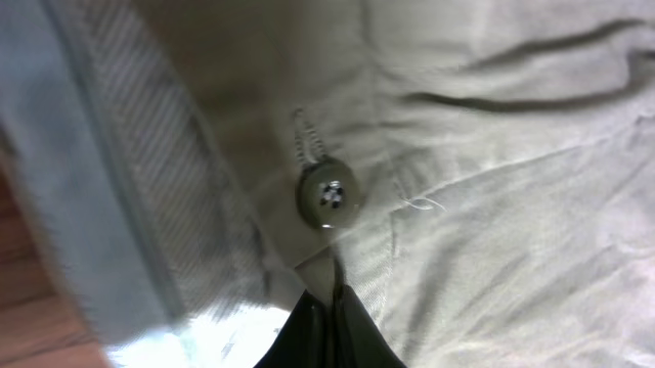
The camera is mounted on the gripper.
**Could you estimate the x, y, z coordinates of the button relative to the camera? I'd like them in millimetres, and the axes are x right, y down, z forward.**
0, 3, 104

